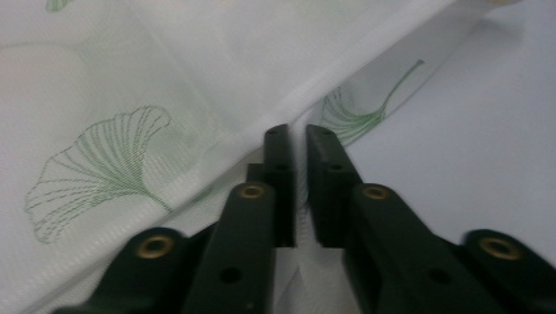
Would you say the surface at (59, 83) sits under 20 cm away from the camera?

yes

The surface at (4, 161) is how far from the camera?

12.7 cm

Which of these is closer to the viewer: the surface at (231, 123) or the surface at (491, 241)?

the surface at (491, 241)

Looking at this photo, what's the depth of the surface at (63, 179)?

12.9 cm

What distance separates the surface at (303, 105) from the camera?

12.6 cm

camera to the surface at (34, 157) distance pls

13.1 cm

